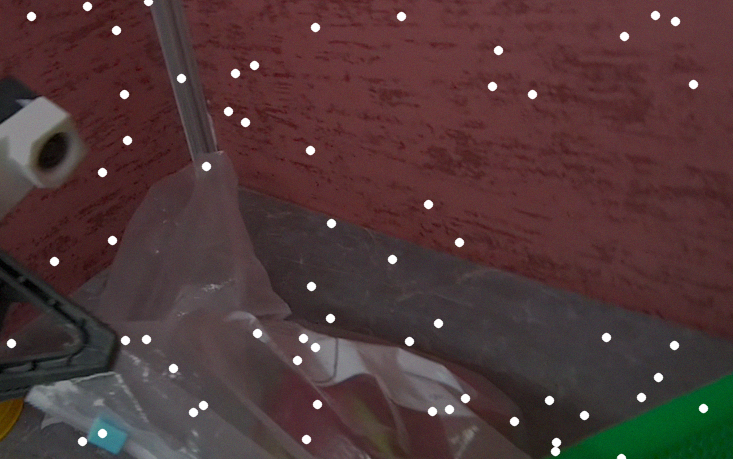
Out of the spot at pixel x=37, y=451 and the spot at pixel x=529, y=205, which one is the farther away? spot at pixel x=529, y=205
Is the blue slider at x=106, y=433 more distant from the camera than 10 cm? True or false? True.
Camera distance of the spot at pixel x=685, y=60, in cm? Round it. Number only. 43
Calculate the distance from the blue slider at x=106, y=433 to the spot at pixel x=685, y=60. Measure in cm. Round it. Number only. 45
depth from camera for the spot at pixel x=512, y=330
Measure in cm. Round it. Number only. 53
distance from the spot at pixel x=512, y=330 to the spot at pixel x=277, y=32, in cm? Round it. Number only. 42
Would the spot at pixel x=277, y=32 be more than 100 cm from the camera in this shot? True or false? False.
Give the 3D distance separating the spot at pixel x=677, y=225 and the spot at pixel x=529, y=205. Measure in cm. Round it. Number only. 12
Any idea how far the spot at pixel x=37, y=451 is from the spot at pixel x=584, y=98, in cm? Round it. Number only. 58
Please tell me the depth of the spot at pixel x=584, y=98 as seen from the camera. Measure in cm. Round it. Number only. 48
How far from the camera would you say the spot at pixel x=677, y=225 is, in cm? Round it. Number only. 50
